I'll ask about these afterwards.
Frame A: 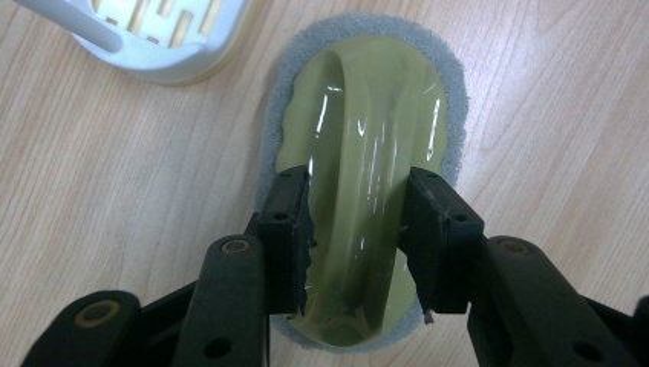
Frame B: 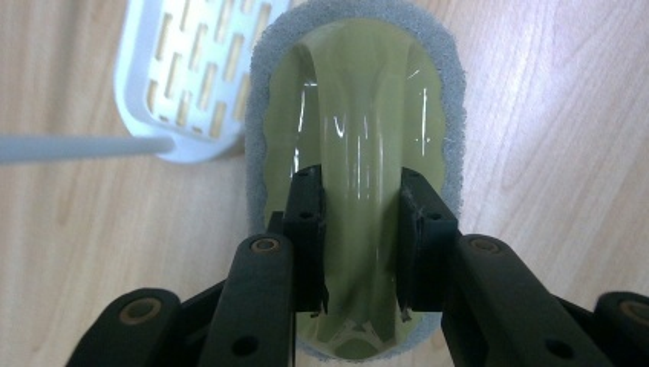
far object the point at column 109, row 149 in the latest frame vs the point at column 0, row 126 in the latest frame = point at column 0, row 126 in the latest frame
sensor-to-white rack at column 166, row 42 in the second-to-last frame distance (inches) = 5.3
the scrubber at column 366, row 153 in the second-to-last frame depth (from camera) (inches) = 3.6
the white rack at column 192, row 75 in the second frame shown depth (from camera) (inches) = 6.2
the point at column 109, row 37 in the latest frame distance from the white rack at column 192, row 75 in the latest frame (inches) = 2.3
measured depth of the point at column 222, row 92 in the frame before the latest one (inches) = 5.9
